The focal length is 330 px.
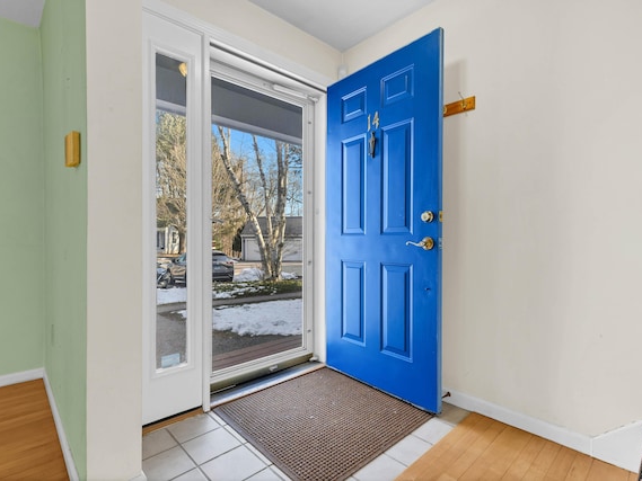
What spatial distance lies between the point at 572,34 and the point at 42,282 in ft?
11.2

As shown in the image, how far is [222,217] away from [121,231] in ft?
4.18

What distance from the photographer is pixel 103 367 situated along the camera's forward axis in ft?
3.92

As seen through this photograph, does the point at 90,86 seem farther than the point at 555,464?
No

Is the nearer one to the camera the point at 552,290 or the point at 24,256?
the point at 552,290

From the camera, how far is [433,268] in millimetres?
1817

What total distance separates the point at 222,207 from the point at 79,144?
125 cm

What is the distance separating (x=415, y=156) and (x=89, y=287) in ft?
5.42

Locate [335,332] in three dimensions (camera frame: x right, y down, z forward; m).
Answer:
(0.11, 0.67, 2.43)

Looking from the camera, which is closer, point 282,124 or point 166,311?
point 166,311

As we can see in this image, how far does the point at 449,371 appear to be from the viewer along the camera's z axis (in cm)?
199

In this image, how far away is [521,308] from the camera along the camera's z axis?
170cm

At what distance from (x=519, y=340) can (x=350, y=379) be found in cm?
111

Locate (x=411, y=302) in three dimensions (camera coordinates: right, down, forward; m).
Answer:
(0.53, 0.36, 1.93)

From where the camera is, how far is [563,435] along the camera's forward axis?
5.08ft

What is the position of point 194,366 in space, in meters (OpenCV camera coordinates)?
(-0.71, 0.71, 1.91)

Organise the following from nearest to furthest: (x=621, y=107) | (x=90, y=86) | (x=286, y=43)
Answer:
1. (x=90, y=86)
2. (x=621, y=107)
3. (x=286, y=43)

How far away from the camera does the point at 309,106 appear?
8.66 feet

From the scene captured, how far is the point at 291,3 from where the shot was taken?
2.06m

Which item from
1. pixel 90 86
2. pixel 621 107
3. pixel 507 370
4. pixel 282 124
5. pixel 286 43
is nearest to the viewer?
pixel 90 86

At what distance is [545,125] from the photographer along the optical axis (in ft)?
5.26

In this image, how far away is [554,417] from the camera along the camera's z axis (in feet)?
5.19

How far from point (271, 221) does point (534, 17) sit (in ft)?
6.77
